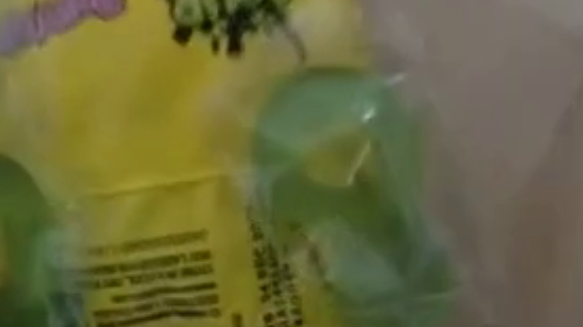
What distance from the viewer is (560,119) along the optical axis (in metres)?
0.12

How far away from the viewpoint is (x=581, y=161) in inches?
4.57

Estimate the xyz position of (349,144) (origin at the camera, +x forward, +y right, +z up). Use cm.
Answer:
(10.7, 0.8, 0.3)

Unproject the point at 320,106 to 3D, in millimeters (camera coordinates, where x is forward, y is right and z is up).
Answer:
(107, 4, 8)

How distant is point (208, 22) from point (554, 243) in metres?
0.07

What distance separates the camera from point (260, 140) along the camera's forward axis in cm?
10.7

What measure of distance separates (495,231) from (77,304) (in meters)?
0.07

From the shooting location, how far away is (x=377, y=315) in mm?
111

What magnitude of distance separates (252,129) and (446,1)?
3.7 cm

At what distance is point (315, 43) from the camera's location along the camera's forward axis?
0.11 metres

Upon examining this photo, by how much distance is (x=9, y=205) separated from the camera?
10.4cm

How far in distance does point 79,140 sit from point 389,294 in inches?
2.17

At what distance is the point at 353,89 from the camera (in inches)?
4.25

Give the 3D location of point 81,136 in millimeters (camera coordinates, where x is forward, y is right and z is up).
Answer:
(106, -33, 4)

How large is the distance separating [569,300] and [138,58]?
80 mm

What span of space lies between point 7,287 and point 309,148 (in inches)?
2.06

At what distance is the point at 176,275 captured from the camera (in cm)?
10.7

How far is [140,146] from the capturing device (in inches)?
4.18
